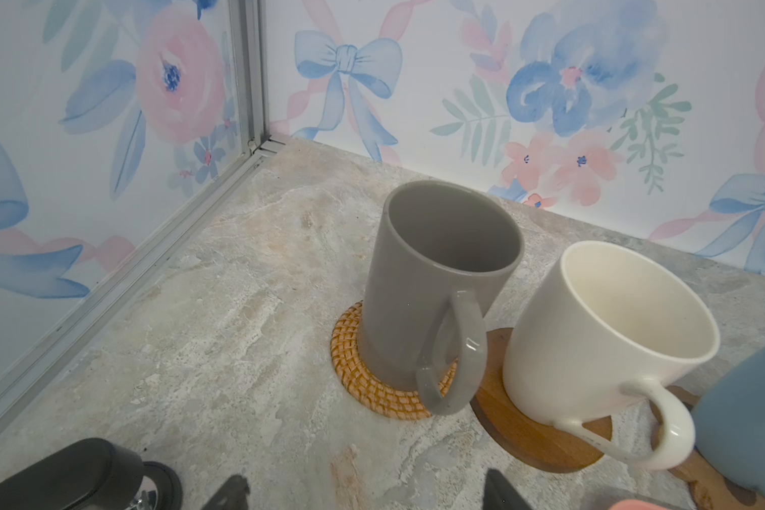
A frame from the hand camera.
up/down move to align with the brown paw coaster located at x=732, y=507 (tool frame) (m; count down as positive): 0.13
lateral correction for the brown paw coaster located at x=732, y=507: right
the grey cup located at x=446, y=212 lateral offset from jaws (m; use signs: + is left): -0.05
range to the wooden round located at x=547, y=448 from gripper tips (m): 0.19
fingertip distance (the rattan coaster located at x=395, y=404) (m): 0.14
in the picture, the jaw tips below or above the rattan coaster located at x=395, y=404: below
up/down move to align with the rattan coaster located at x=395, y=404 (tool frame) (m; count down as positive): 0.08
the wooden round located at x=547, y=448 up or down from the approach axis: down
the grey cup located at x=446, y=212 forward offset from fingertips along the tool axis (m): 0.15
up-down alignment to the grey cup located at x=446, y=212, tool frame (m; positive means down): -0.03
